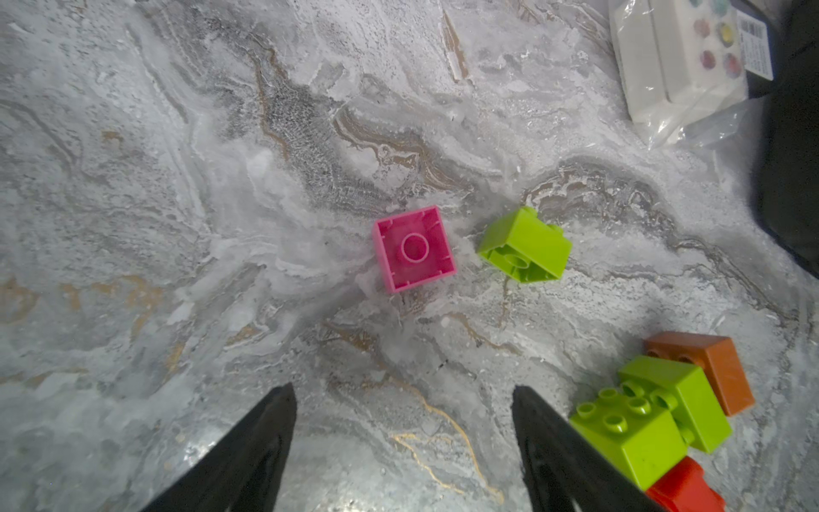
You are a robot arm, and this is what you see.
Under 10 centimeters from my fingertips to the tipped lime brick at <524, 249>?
yes
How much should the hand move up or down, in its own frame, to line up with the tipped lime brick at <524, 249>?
2.5 centimeters up
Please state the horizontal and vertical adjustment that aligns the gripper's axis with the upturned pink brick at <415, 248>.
0.6 centimeters to the right / 2.3 centimeters up
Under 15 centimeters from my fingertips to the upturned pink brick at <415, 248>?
yes
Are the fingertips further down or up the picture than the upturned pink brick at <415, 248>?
down
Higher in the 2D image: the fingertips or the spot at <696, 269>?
the spot at <696, 269>
